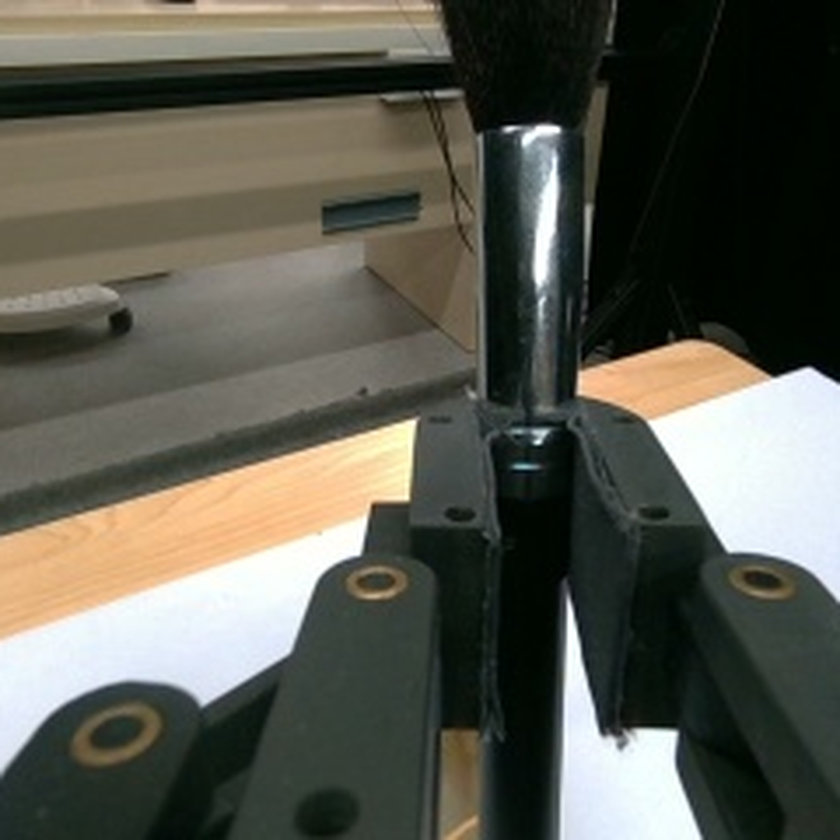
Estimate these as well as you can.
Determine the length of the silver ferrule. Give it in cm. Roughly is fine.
around 3 centimetres
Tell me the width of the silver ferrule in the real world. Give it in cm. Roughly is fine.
around 1 centimetre
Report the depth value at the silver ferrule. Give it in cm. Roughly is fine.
around 8 centimetres
